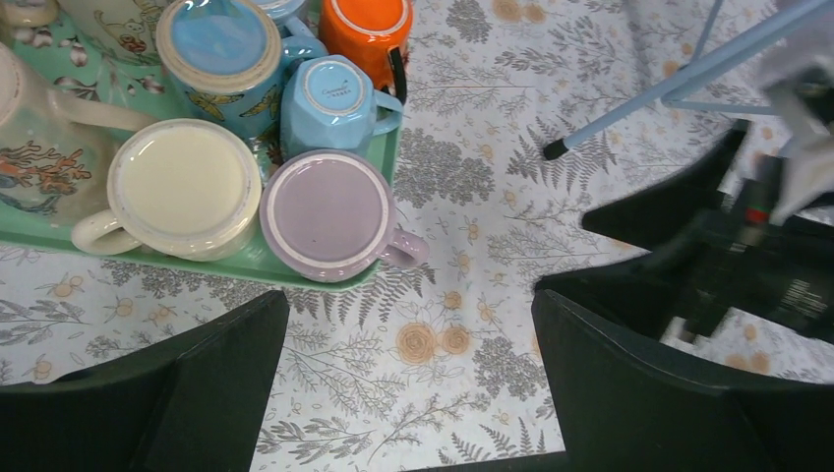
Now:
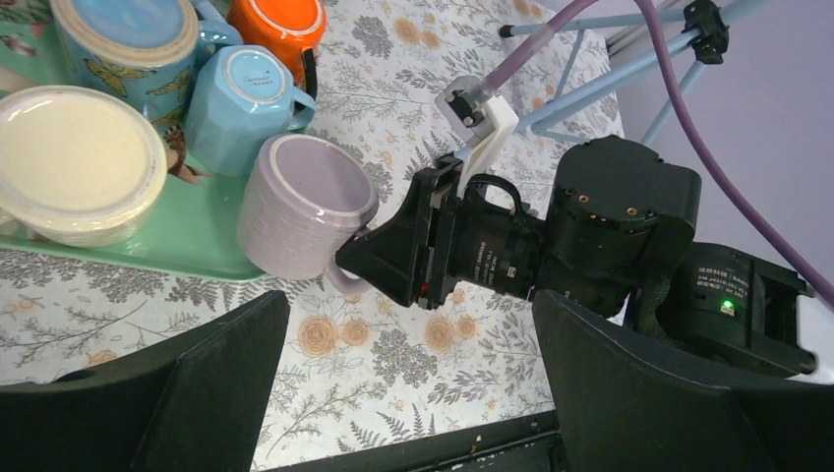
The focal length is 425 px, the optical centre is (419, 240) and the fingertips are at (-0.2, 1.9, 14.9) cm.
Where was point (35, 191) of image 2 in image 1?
[157, 219]
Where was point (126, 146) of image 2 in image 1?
[224, 170]
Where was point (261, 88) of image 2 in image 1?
[339, 98]
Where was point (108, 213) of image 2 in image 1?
[213, 234]
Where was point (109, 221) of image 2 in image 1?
[220, 239]
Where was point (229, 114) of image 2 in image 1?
[311, 129]
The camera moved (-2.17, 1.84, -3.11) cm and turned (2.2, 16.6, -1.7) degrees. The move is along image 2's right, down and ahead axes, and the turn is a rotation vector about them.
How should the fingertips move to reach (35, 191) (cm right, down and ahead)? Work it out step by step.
Match in image 1: (157, 219)
Lens distortion: small
Without the rotation = (157, 219) rotated by (-2.2, -16.6, 1.7) degrees = (-56, 220)
Shift in x = -56 − 35 = -91 px
Pixels from centre = -56 − 419 = -475 px
Depth = (focal length × move right − pixels from centre × move ahead) ÷ shift = (425 × (-2.17) − (-475) × (-3.11)) ÷ (-91) = (-922.25 − 1477.25) ÷ (-91) = -2399.5 ÷ (-91) = 26.4 cm
Right of the camera ≈ -24.2 cm
Down from the camera ≈ -3.1 cm
From the fingertips = (right, down, depth) − fingertips = (-24.2, -3.1, 26.4) − (-0.2, 1.9, 14.9) = (-24.0, -5.0, 11.5) cm
Between the fingers? no
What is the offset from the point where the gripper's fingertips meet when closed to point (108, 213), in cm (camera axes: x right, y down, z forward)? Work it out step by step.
Match in image 1: (213, 234)
Lens distortion: small
Without the rotation = (213, 234) rotated by (-2.2, -16.6, 1.7) degrees = (30, 241)
Shift in x = 30 − 108 = -78 px
Pixels from centre = 30 − 419 = -389 px
Depth = (focal length × move right − pixels from centre × move ahead) ÷ shift = (425 × (-2.17) − (-389) × (-3.11)) ÷ (-78) = (-922.25 − 1209.79) ÷ (-78) = -2132.04 ÷ (-78) = 27.3 cm
Right of the camera ≈ -20.3 cm
Down from the camera ≈ -1.7 cm
From the fingertips = (right, down, depth) − fingertips = (-20.3, -1.7, 27.3) − (-0.2, 1.9, 14.9) = (-20.1, -3.6, 12.4) cm
Between the fingers? no
